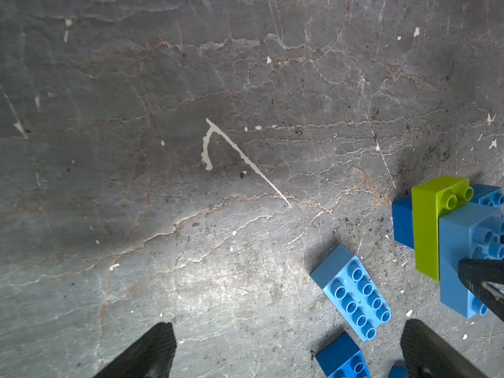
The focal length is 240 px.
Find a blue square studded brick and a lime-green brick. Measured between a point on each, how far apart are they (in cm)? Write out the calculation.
Blue square studded brick: at (341, 278), depth ≈ 15.7 cm
Lime-green brick: at (445, 193), depth ≈ 15.2 cm
Difference in the image plane ≈ 8.3 cm
Depth difference = 15.7 - 15.2 = 0.5 cm
Total distance = √(difference in the image plane² + depth difference²) = √(8.3² + 0.5²) = 8.3 cm
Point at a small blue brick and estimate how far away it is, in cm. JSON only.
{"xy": [341, 359], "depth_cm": 17.9}
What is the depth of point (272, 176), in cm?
14.6
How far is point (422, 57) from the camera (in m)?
0.171
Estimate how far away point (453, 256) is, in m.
0.151
